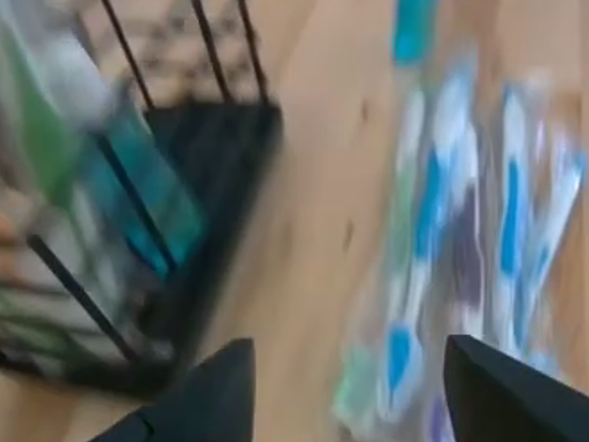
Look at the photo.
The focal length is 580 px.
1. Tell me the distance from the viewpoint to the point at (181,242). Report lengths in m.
0.227 m
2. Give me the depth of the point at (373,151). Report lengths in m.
0.279 m
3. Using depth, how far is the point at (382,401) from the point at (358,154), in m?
0.136 m
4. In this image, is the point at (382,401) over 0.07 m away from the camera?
Yes
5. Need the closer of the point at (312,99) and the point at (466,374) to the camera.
The point at (466,374)
